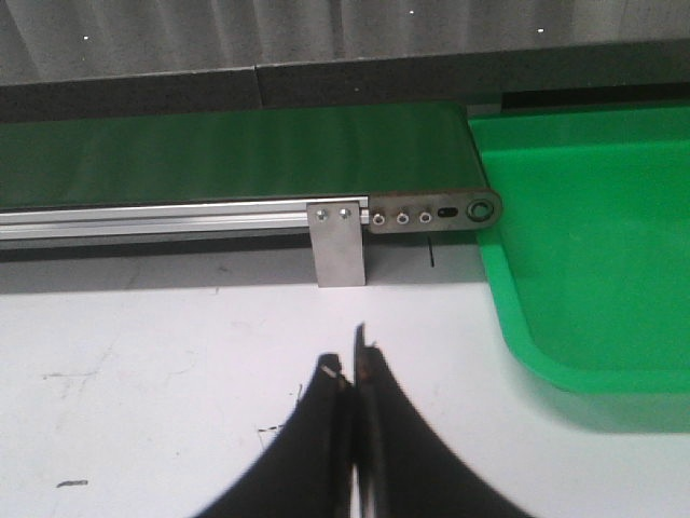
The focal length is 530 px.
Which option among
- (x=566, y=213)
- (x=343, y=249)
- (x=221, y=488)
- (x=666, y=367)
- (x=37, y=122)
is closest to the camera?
(x=221, y=488)

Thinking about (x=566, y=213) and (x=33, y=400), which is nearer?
(x=33, y=400)

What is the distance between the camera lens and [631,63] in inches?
18.16

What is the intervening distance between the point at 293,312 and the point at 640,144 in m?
0.367

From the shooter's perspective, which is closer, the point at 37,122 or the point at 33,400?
the point at 33,400

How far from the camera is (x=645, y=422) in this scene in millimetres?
264

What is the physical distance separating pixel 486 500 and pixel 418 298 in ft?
0.954

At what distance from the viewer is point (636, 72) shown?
0.466 metres

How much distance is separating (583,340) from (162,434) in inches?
9.52

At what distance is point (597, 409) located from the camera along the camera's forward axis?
0.272 metres

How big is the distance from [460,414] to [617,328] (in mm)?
115

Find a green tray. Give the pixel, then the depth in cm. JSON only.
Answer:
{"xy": [593, 248], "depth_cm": 37.8}

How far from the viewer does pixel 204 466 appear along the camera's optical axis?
0.872ft

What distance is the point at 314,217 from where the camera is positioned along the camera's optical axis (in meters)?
0.337

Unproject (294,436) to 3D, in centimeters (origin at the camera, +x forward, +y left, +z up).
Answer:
(8.0, 0.7, -2.8)

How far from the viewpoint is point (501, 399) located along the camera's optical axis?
0.283 m

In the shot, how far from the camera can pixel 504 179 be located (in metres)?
0.471

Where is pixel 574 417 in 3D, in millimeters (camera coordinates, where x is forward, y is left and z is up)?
(270, -117, -86)

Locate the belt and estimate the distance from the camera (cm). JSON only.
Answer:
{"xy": [238, 151], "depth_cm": 39.5}
